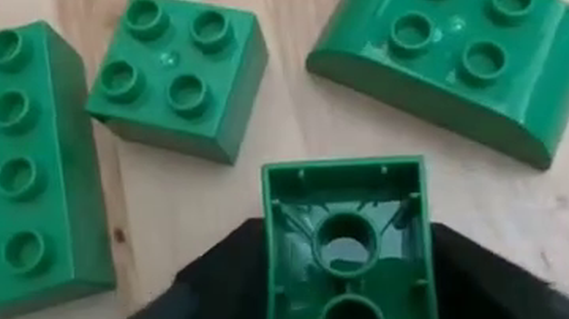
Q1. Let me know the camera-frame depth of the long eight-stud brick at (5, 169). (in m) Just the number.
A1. 0.101

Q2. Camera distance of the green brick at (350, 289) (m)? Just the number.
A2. 0.093

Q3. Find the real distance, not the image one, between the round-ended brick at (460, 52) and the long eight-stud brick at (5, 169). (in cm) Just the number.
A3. 9.2

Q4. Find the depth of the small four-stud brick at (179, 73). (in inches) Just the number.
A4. 4.1

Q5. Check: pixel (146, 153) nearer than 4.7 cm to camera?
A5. nope

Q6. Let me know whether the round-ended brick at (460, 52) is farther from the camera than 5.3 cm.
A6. yep

